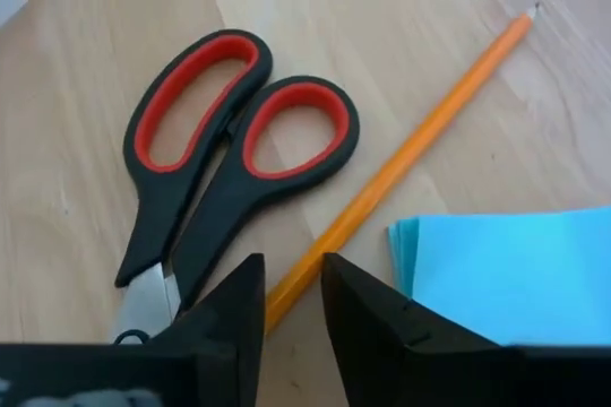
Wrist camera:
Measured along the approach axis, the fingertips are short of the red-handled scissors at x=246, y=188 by 0.013m.
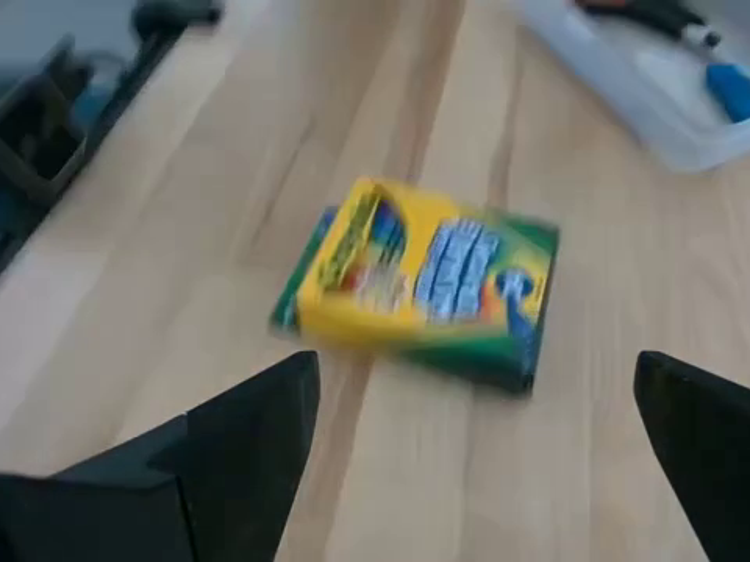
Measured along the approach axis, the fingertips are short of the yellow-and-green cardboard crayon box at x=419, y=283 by 0.099m.
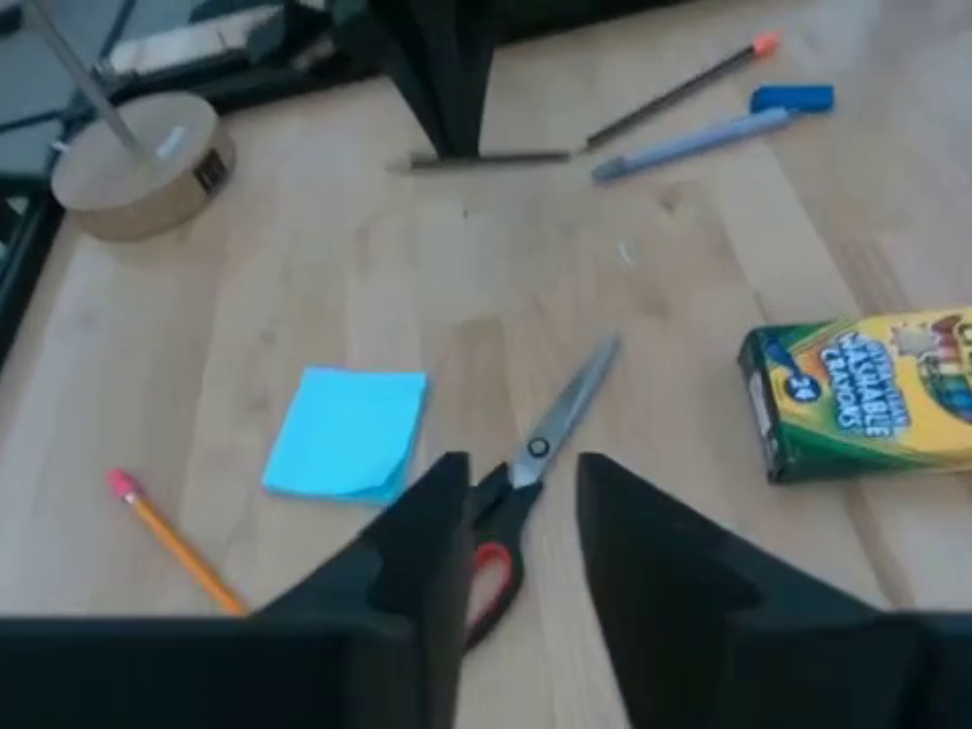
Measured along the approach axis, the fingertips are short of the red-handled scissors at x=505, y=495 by 0.181m.
